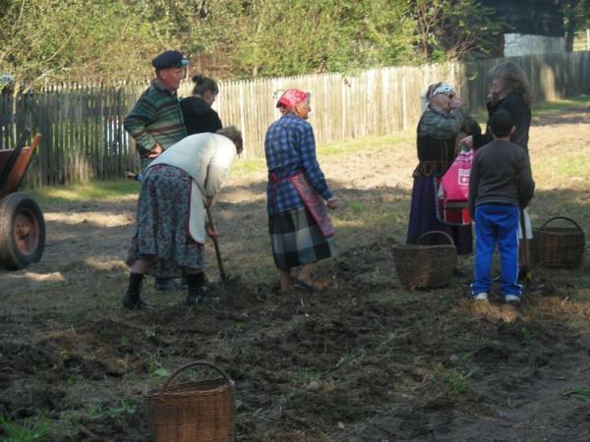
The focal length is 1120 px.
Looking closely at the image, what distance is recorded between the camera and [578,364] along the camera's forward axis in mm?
6984

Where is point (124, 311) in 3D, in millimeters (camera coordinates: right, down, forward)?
(-1315, 701, 8617)

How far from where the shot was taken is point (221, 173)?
27.9 ft

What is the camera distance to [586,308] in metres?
8.41

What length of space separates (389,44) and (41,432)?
85.0ft

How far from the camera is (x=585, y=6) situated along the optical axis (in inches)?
1887

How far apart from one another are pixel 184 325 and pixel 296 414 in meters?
2.40

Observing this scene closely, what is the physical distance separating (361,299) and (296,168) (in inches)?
46.4

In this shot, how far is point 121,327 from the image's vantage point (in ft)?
25.8

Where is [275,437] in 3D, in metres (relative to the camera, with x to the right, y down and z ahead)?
(-0.09, 1.05, 5.41)

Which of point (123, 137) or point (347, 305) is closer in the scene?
point (347, 305)

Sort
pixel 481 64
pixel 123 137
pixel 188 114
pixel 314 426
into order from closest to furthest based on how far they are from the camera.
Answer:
1. pixel 314 426
2. pixel 188 114
3. pixel 123 137
4. pixel 481 64

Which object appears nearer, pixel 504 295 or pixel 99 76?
pixel 504 295

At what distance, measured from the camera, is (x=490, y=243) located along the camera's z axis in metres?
8.44

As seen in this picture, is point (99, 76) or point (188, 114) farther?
point (99, 76)

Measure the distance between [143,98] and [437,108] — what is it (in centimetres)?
246

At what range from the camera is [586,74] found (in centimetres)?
4466

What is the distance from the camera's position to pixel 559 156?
19406 mm

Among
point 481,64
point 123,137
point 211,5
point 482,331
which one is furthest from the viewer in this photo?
point 481,64

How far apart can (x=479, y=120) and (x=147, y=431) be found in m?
26.7

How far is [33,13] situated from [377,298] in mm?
12631

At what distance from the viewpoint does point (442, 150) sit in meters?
9.52

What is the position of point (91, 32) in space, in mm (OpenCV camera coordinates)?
(-3950, -3663, 21750)
